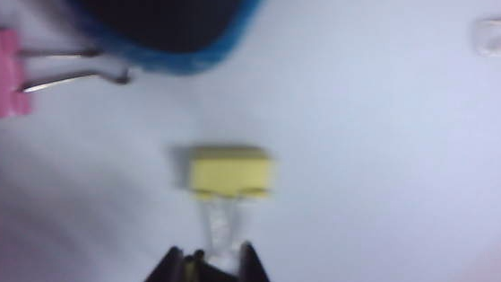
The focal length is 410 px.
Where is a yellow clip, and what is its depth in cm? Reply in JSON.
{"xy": [223, 171], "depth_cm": 13.0}
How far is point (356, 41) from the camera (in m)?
0.138
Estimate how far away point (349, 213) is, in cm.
14.6
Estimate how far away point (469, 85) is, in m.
0.148
